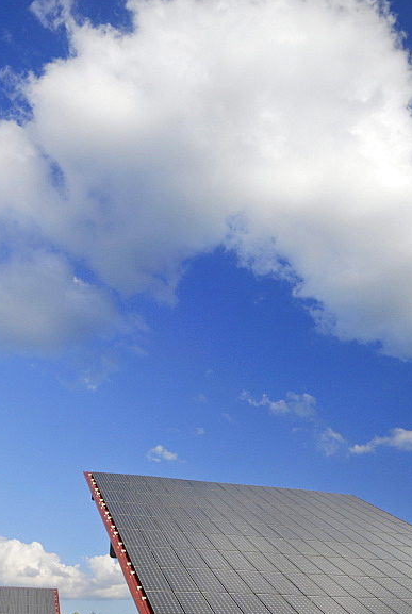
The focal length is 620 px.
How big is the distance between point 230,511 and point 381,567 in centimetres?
571

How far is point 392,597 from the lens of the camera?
752 inches

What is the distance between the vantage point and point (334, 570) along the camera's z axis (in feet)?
65.5

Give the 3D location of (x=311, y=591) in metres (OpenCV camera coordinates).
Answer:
(3.03, 8.40, 18.09)

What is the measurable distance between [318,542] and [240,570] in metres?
4.98

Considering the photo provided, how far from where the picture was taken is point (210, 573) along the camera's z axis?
17702 mm

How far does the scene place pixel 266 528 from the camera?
2258cm

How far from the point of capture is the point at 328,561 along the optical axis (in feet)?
67.6

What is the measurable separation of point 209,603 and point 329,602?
3.86 m

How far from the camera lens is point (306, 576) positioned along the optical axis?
62.3ft

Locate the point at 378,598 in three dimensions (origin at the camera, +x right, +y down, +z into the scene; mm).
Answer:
(5136, 8901, 18777)

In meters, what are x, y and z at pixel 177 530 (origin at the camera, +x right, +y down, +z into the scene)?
(-0.97, 7.54, 20.34)

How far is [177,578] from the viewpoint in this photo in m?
16.9

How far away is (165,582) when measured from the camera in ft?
54.3

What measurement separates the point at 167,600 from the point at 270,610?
112 inches

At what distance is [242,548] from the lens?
20.0 metres
